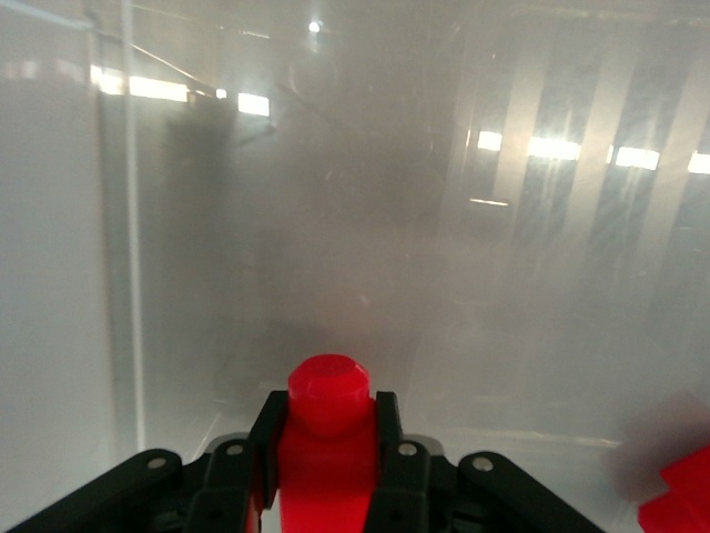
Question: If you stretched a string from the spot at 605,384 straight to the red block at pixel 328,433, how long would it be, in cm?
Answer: about 12.1 cm

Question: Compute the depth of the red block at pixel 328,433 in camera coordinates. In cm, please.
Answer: about 13.0 cm

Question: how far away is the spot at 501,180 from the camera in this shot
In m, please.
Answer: about 0.155 m

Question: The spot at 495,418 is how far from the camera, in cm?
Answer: about 18.4 cm

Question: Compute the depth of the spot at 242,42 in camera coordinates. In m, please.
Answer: about 0.145 m

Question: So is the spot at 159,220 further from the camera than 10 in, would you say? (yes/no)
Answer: no

